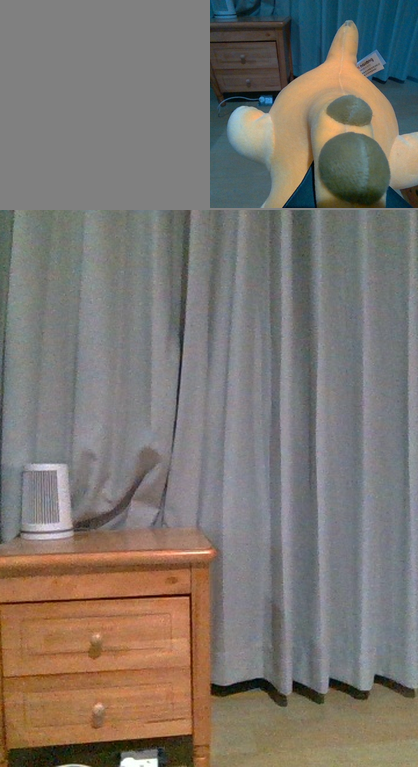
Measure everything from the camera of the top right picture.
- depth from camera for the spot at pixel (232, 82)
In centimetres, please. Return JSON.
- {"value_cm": 108.6}
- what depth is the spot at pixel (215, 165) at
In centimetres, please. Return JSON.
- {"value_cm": 75.4}
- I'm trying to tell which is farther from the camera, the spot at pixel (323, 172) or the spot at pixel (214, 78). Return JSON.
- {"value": "spot at pixel (214, 78)"}
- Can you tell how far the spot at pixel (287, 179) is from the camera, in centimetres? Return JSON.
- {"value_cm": 11.5}
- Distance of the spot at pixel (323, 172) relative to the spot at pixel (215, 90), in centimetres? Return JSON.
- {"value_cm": 121.9}
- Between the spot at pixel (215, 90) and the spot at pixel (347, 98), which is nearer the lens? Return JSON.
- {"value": "spot at pixel (347, 98)"}
